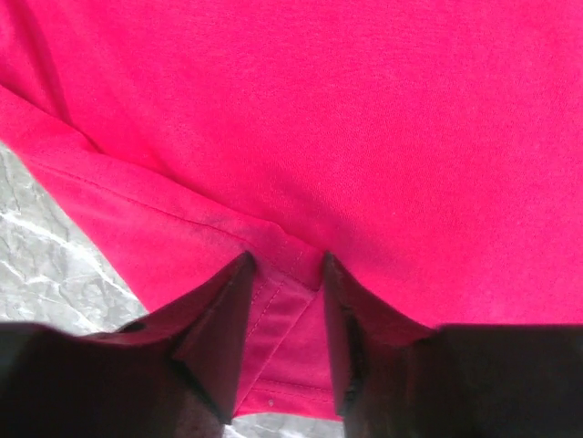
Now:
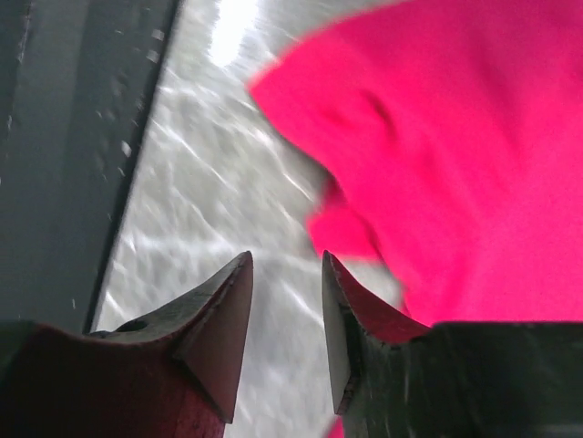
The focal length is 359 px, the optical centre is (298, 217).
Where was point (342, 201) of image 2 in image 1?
out of view
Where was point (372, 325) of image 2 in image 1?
on the gripper
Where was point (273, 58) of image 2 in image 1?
out of view
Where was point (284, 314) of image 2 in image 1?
out of view
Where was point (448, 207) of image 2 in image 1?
out of view
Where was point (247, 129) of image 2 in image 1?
out of view
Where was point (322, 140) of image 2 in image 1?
out of view
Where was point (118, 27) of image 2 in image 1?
out of view
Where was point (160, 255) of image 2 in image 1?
out of view
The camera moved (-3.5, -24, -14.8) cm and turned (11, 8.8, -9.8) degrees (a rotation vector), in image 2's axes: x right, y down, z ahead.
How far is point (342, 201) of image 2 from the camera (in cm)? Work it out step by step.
Match in image 1: out of view, so can't triangulate
Estimated depth ≈ 20.5 cm
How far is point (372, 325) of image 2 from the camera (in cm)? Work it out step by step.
Match in image 1: it moves with the camera, so can't triangulate
Estimated depth ≈ 7.6 cm
